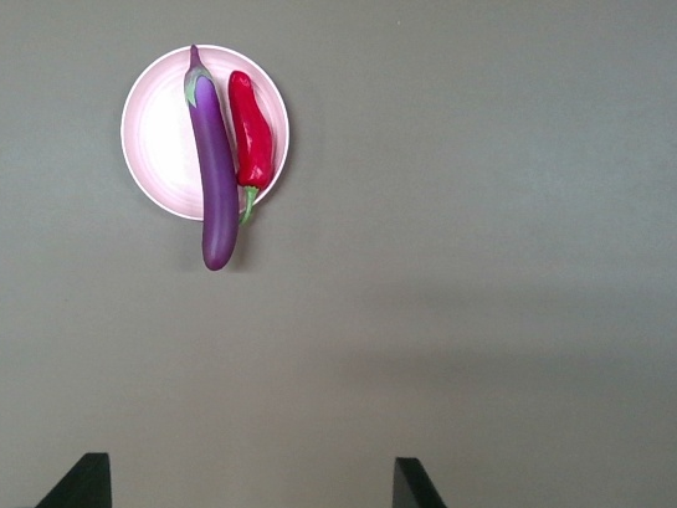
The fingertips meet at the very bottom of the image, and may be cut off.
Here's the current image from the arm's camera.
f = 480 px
Sideways move to line up with the eggplant @ x=214, y=154, please. -> left: 2.7 in
What advance is still needed to bring the fingertips level with the eggplant @ x=214, y=154? -> around 15.3 in
